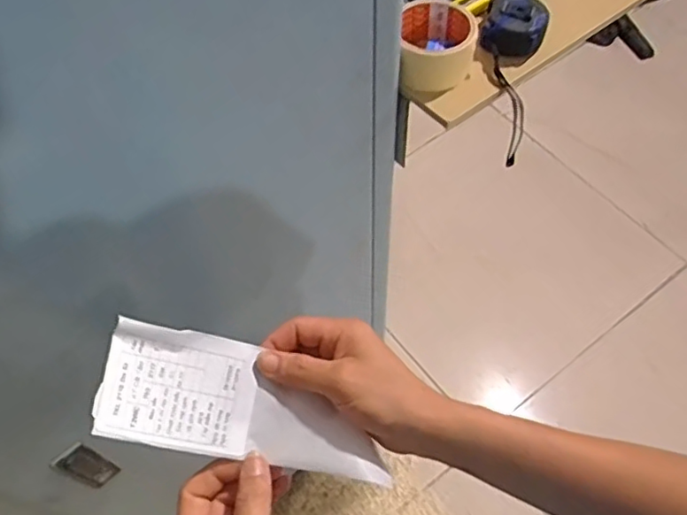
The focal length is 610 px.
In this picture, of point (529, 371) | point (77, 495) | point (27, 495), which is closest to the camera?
point (27, 495)

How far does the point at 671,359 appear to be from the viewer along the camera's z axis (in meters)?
1.72

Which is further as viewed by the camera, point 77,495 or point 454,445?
point 77,495

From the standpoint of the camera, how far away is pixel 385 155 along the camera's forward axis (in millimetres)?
702

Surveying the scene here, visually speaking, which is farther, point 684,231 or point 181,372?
point 684,231

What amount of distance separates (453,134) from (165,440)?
149.8cm

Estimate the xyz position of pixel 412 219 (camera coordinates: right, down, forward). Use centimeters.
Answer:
(19.8, -11.1, 174.7)

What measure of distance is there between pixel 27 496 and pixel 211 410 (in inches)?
13.68

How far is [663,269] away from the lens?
5.819 feet

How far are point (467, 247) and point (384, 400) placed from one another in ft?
4.61

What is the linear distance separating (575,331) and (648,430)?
0.33 m

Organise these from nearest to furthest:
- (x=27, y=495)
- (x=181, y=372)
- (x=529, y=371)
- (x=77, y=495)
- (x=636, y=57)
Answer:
(x=181, y=372) → (x=27, y=495) → (x=77, y=495) → (x=529, y=371) → (x=636, y=57)

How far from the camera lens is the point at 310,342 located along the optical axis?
1.484 feet

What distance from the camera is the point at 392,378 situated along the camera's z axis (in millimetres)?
421

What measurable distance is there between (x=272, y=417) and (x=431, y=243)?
136.2 cm

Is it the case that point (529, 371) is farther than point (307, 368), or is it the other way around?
point (529, 371)

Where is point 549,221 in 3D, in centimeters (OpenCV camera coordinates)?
(61.3, -10.7, 180.2)

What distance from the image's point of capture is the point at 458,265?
1751mm

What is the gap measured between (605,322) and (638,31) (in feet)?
3.91

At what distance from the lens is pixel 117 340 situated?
1.316 ft

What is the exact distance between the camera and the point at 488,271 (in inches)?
69.23

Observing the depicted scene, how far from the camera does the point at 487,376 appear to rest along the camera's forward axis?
165.5 cm

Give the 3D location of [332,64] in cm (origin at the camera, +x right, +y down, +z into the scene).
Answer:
(-1.1, -18.7, 58.4)
